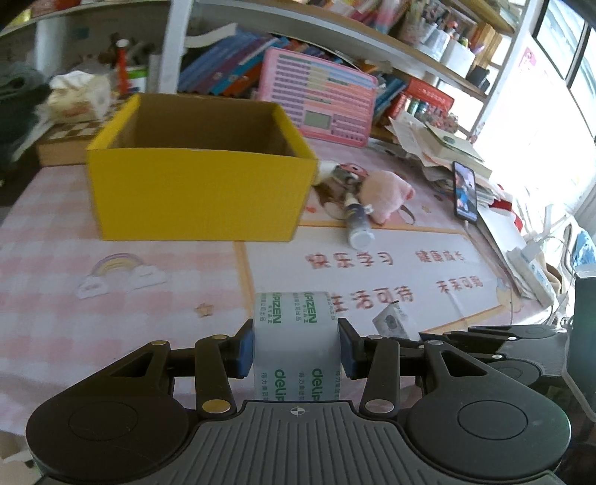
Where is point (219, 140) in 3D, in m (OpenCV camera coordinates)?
(-0.134, -0.197, 0.426)

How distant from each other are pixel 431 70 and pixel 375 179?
659mm

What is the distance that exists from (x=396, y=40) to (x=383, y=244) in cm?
55.7

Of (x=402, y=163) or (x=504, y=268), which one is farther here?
(x=402, y=163)

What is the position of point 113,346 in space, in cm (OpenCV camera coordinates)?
(-16.5, 7.7, 19.8)

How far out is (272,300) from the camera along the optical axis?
0.142 meters

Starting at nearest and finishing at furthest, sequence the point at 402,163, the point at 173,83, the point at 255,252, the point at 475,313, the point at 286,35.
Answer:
the point at 255,252
the point at 475,313
the point at 173,83
the point at 286,35
the point at 402,163

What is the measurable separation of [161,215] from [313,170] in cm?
16.8

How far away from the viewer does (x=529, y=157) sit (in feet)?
3.877

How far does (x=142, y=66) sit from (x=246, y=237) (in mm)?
591

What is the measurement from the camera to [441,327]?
32.9cm

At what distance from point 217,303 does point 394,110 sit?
0.784 m

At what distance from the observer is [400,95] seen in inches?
27.99

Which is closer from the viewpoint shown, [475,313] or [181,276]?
[181,276]

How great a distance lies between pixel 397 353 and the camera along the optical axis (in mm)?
87

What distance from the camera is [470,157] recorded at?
62.3 cm

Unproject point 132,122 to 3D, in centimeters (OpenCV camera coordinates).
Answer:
(-24.5, -19.9, 32.0)

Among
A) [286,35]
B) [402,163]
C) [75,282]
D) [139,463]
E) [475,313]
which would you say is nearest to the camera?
[139,463]

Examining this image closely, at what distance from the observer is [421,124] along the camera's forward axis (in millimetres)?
744

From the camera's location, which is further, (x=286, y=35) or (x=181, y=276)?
(x=286, y=35)

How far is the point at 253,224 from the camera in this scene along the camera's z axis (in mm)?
317

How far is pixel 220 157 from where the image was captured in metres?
0.241

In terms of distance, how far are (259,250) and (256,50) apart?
0.546 m
